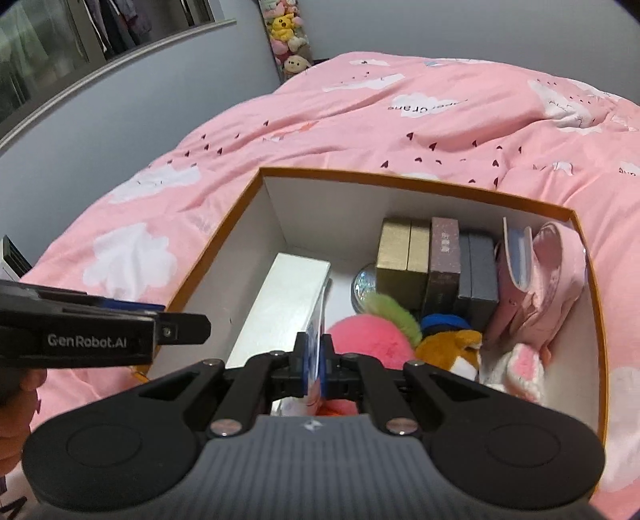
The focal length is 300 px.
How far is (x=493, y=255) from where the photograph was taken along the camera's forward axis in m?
0.217

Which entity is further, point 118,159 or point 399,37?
point 399,37

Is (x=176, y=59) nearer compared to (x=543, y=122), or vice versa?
(x=543, y=122)

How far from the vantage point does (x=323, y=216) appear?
29.7 cm

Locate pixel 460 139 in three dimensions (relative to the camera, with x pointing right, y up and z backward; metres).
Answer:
(0.228, 0.207, -0.402)

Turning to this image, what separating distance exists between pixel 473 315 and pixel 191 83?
1.750m

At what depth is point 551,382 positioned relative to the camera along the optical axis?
0.174 meters

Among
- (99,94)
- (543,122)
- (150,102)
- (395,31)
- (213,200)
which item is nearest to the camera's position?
(213,200)

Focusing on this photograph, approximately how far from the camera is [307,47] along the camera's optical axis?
1679 mm

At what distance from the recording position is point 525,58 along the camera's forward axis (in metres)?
1.093

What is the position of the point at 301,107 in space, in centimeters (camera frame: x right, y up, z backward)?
(-3.6, 36.9, -60.4)

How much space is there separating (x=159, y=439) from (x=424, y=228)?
0.247 meters

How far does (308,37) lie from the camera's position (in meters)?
1.662

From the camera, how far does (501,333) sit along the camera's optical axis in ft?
0.699

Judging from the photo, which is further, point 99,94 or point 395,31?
point 395,31

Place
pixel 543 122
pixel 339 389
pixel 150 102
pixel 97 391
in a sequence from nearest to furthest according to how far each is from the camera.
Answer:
1. pixel 339 389
2. pixel 97 391
3. pixel 543 122
4. pixel 150 102

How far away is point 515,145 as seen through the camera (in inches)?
15.18

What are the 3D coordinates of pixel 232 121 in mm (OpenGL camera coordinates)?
(-205, 361, -641)

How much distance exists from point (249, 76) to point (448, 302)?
6.610ft

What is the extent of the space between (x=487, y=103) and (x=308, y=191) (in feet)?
1.487

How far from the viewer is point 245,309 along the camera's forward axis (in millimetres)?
292

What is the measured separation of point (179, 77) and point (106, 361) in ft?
5.630

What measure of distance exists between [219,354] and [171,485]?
23.2 centimetres
